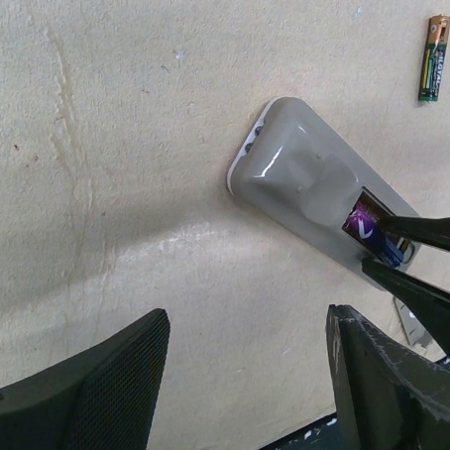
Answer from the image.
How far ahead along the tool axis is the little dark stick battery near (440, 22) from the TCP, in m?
~0.15 meters
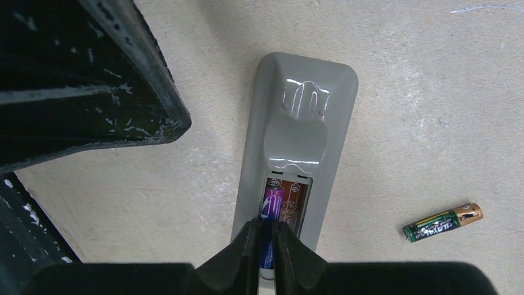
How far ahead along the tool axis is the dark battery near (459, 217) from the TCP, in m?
~0.01 meters
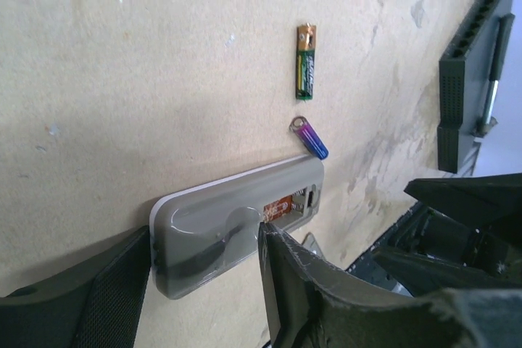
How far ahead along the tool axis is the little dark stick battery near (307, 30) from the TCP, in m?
~0.10 meters
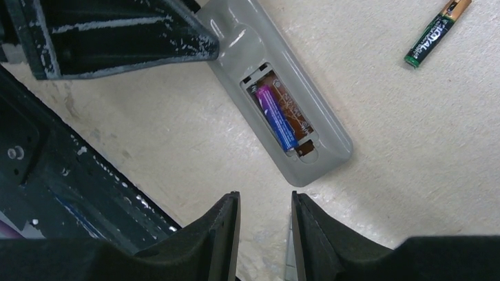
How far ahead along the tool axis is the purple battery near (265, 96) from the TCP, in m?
~0.06 meters
